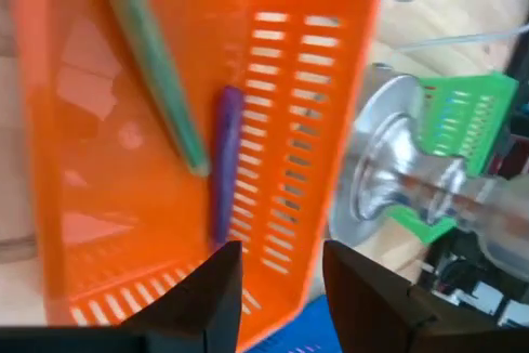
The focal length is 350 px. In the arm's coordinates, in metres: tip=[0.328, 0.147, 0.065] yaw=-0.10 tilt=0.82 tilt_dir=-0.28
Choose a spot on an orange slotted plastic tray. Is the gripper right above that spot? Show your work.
Orange slotted plastic tray: pixel (176, 153)
Going straight down, the gripper lands at: (157, 189)
Gap right in the image ≈ 0.011 m
Gap up in the image ≈ 0.014 m
Image right, in the arm's axes = (cos(yaw), sin(yaw)) = (cos(-0.10), sin(-0.10)) = (0.995, -0.100)
Image up, in the arm's axes = (-sin(yaw), cos(yaw)) = (0.100, 0.995)
Move = gap right · image right + gap up · image up = 0.011 · (0.995, -0.100) + 0.014 · (0.100, 0.995) = (0.012, 0.013) m
New position = tip + move = (0.328, 0.147) + (0.012, 0.013) = (0.340, 0.160) m
Length of the move = √(0.012² + 0.013²) = 0.018 m
Lined up (within 0.02 m)? 0.018 < 0.02, so yes
